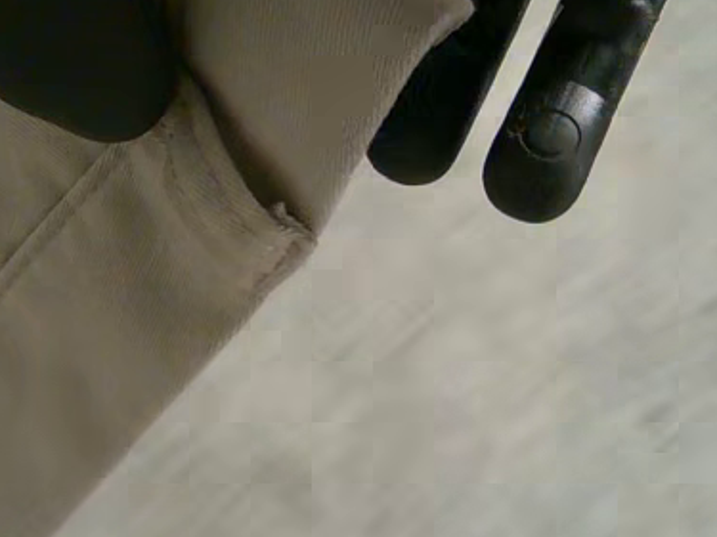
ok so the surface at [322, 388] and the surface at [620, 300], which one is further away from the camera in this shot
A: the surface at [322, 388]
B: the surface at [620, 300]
B
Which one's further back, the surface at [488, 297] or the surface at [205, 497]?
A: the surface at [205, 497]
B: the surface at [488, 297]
B
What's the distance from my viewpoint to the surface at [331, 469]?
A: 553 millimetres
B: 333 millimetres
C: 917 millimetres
A
